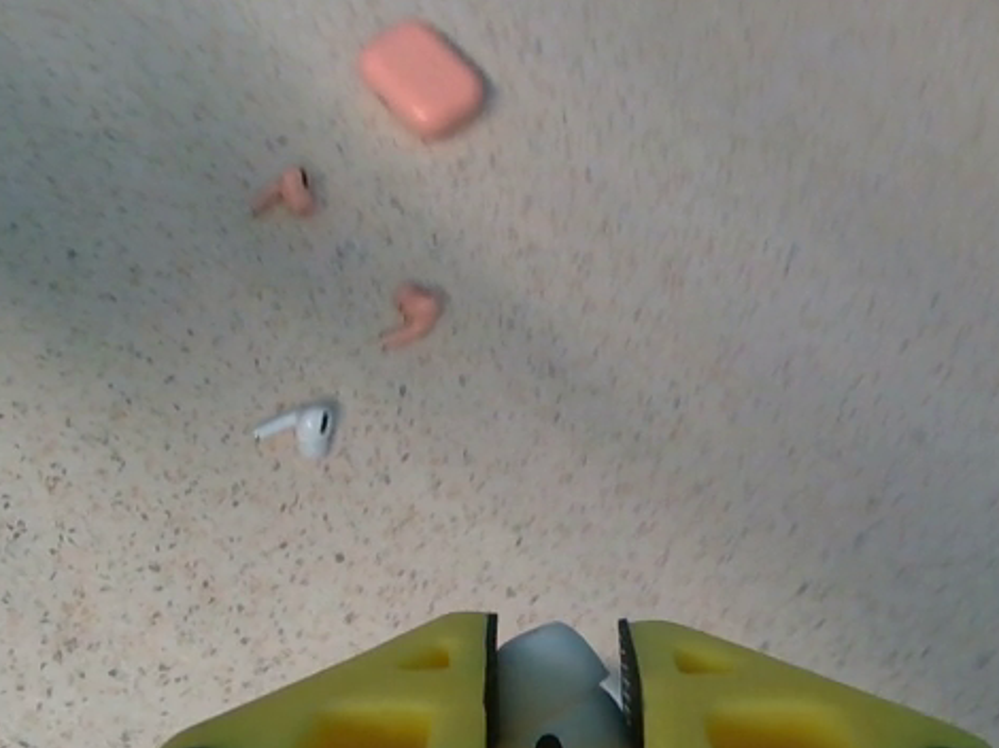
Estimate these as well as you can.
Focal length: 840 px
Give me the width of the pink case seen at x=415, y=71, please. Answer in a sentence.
The span of the pink case seen at x=415, y=71 from edge to edge is 5.9 centimeters.
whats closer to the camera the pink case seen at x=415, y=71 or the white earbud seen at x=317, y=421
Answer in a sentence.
Of the pink case seen at x=415, y=71 and the white earbud seen at x=317, y=421, the one in front from the camera's view is the white earbud.
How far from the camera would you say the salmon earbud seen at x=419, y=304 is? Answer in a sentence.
The salmon earbud seen at x=419, y=304 appears at a camera distance of 36.8 centimeters.
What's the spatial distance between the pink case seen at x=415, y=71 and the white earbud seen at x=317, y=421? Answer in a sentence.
The vector from the pink case seen at x=415, y=71 to the white earbud seen at x=317, y=421 has a length of 17.4 centimeters.
